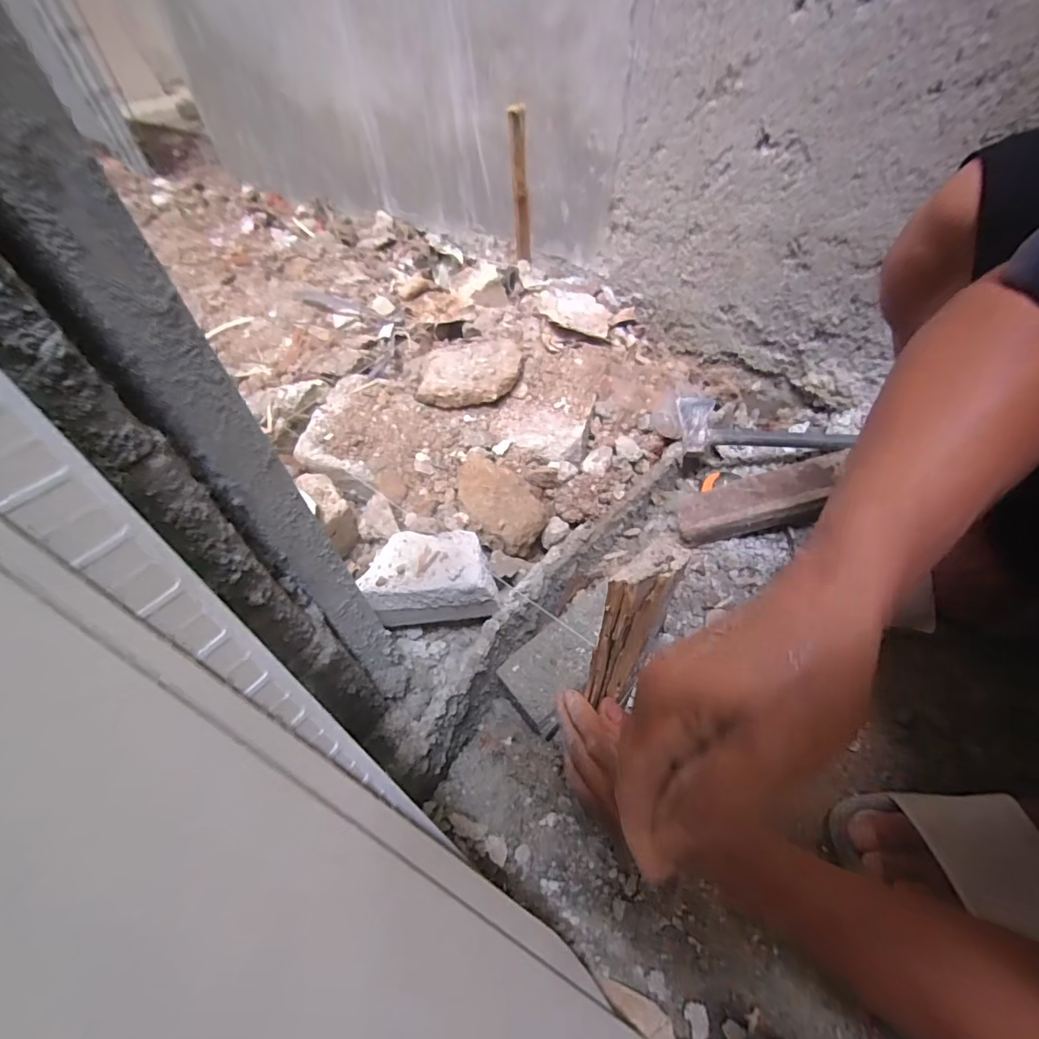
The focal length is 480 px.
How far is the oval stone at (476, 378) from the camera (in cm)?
75.3
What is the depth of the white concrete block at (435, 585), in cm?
56.7
